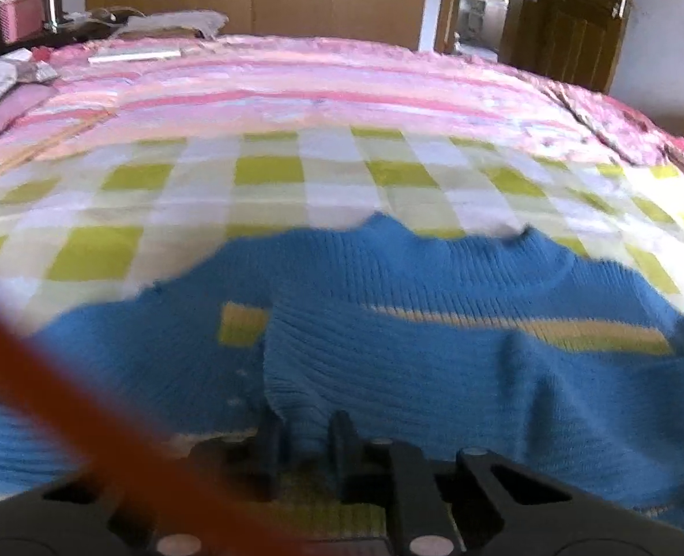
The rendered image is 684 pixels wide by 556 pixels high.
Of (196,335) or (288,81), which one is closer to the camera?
(196,335)

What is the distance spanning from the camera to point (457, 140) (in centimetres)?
46.8

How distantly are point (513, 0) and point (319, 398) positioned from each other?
4.527 meters

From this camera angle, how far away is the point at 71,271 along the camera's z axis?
0.749 ft

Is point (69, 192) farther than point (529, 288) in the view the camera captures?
Yes

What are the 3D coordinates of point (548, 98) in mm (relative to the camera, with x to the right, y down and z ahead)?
(473, -415, 839)

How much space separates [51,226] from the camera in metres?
0.264

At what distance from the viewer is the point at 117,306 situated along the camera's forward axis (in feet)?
0.638

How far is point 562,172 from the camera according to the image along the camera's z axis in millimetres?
456

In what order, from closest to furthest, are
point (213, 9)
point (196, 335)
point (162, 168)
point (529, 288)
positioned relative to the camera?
1. point (196, 335)
2. point (529, 288)
3. point (162, 168)
4. point (213, 9)

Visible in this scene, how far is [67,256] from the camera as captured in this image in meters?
0.239

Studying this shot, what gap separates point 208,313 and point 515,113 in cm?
64.4

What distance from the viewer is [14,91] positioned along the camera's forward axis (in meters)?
0.511

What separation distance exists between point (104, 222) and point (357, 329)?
0.203 m

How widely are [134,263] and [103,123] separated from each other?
368 millimetres

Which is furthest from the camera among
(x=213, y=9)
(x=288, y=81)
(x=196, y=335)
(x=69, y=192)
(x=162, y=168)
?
(x=213, y=9)

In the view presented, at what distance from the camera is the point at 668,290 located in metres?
0.302

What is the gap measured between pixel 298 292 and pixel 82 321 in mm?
109

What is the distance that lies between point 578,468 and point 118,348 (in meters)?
0.205

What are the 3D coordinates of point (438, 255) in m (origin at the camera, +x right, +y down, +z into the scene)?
(0.058, -0.014, 0.258)

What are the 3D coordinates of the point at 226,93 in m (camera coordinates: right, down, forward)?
(-0.159, -0.271, 0.567)

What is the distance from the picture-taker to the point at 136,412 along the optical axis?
0.473 feet

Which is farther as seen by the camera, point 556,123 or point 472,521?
point 556,123
